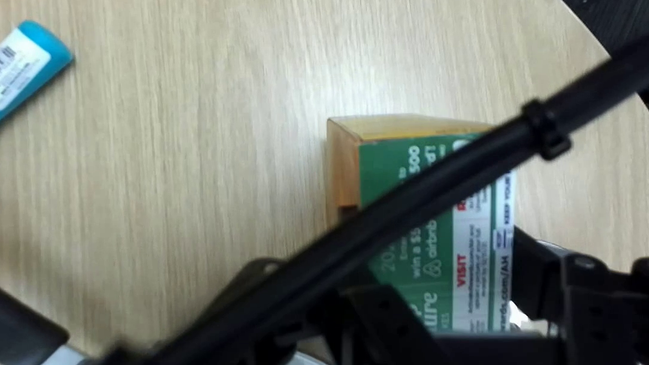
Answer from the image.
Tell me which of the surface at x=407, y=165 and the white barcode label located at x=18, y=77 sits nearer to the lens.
surface at x=407, y=165
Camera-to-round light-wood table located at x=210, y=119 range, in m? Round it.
0.29
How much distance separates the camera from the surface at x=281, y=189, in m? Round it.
0.29
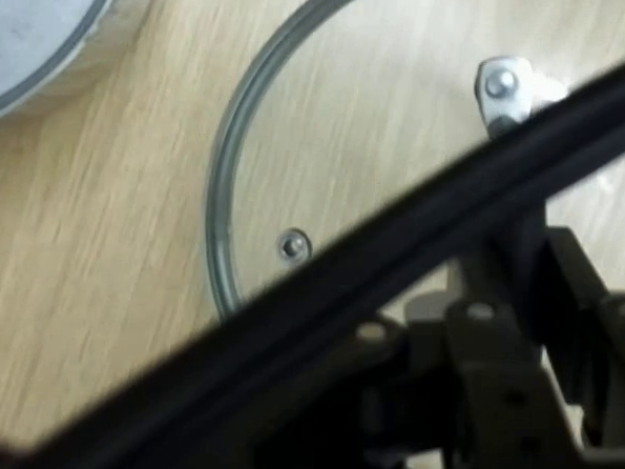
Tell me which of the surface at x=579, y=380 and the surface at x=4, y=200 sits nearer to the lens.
surface at x=579, y=380
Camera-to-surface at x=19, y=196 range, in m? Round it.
0.32
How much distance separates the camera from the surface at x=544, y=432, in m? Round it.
0.09
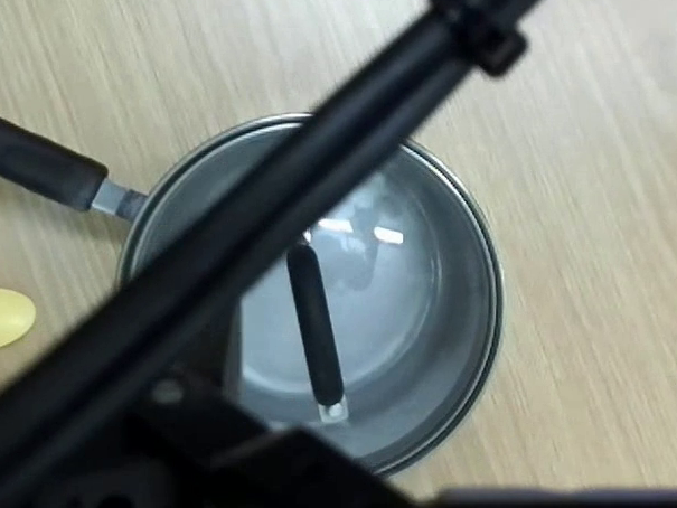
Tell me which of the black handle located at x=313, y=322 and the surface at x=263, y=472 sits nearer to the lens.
surface at x=263, y=472
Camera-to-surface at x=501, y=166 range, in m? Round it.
0.47
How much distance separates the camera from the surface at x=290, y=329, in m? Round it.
0.47
